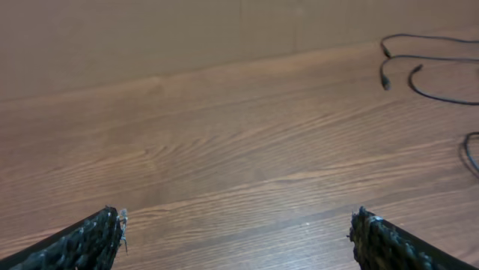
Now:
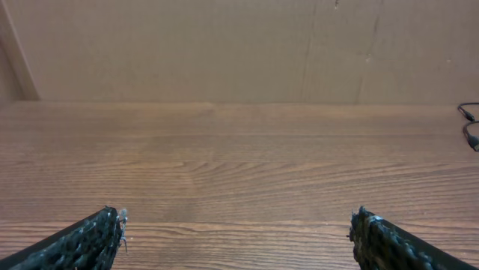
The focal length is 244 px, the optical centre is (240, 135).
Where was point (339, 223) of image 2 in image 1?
[276, 179]
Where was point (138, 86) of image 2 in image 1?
[78, 73]
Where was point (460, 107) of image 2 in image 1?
[382, 43]
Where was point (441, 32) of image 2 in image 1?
out of view
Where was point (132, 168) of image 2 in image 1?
[100, 165]
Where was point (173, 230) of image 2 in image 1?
[149, 214]
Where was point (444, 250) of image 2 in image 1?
[347, 183]
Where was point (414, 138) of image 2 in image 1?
[340, 85]
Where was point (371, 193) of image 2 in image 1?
[301, 148]
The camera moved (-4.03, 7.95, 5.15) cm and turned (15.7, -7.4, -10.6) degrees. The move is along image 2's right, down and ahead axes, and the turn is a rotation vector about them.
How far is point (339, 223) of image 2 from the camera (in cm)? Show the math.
Match in image 1: (276, 179)
Lens distortion: small
Without the rotation = (276, 179) rotated by (-15.7, 7.4, 10.6) degrees = (298, 266)
Disparity in y = 266 - 223 = 43 px
Pixels from centre = 266 - 135 = 131 px
Depth = (focal length * move down - pixels from centre * move ahead) / disparity = (244 * 7.95 - 131 * 5.15) / 43 = (1939.8 - 674.65) / 43 = 1265.15 / 43 = 29.4 cm
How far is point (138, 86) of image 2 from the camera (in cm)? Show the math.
Match in image 1: (78, 73)
Lens distortion: small
Without the rotation = (78, 73) rotated by (-15.7, 7.4, 10.6) degrees = (132, 120)
Disparity in y = 120 - 86 = 34 px
Pixels from centre = 120 - 135 = -15 px
Depth = (focal length * move down - pixels from centre * move ahead) / disparity = (244 * 7.95 - (-15) * 5.15) / 34 = (1939.8 - (-77.25)) / 34 = 2017.05 / 34 = 59.3 cm
